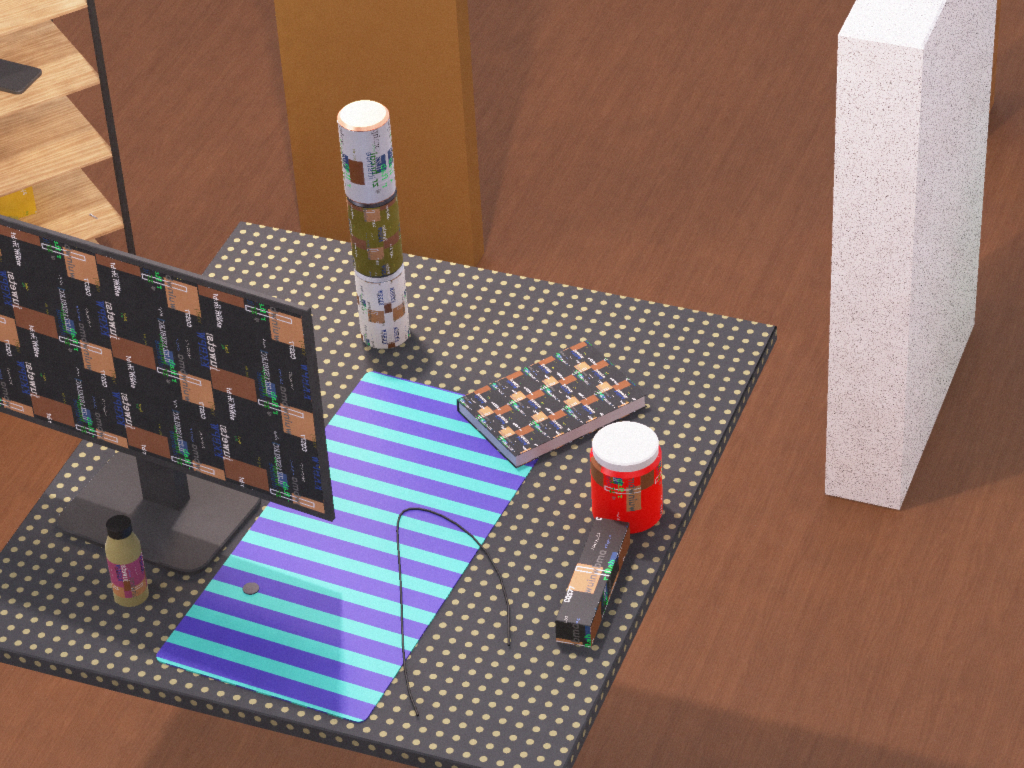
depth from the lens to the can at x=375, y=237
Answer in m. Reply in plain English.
About 3.81 metres.

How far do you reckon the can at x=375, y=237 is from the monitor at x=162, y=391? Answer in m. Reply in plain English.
It comes to 0.41 metres.

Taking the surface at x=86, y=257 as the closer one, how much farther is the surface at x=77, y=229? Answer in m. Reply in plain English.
About 1.79 metres.

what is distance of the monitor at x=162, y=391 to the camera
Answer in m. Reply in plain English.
Estimated at 3.55 metres.

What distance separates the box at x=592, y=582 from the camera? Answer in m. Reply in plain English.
That's 3.53 metres.

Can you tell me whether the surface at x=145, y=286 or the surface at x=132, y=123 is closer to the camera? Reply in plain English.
The surface at x=145, y=286 is the nearer one.

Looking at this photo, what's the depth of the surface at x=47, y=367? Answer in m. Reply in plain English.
Close to 3.63 metres.

